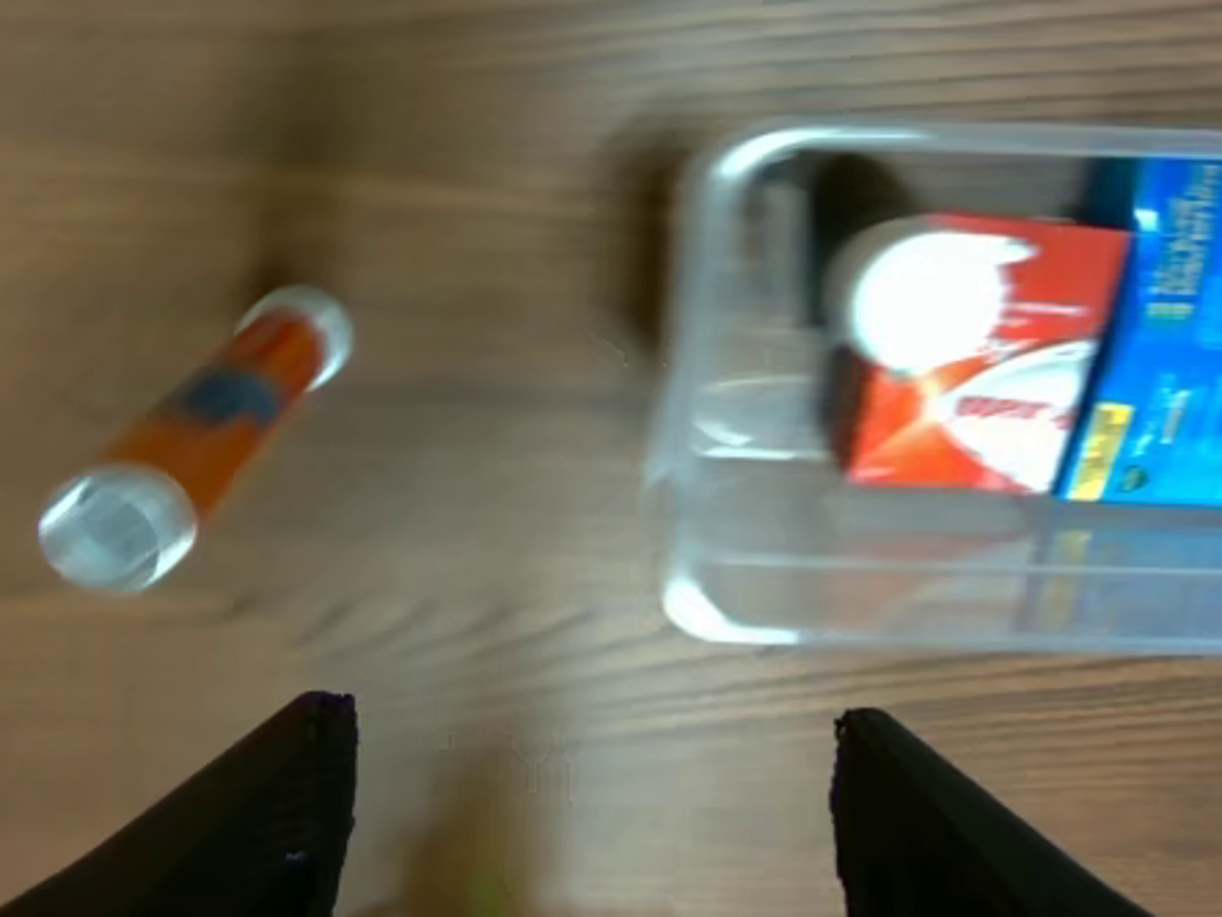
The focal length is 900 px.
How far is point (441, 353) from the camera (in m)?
0.305
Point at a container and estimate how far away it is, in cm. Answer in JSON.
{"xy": [816, 560], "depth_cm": 26.4}
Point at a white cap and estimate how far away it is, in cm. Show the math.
Position in the image: (119, 519)
Endpoints: (66, 578), (167, 477)
Apparent size = √((167 − 66)² + (578 − 477)²) = 143 px
Actual size ≈ 3.0 cm
Depth = focal length × actual size ÷ apparent size = 900 × 3.0 ÷ 143 = 18.9 cm
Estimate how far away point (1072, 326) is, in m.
0.270
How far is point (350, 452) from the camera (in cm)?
31.8
